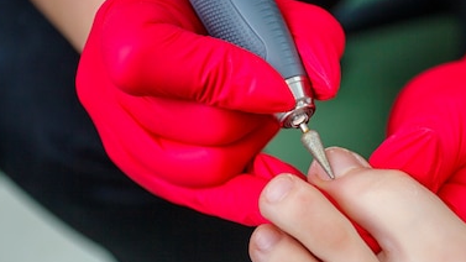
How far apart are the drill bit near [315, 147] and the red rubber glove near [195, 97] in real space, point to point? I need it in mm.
45 mm
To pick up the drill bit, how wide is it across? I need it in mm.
5 mm
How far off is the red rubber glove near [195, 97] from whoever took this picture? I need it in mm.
338 mm
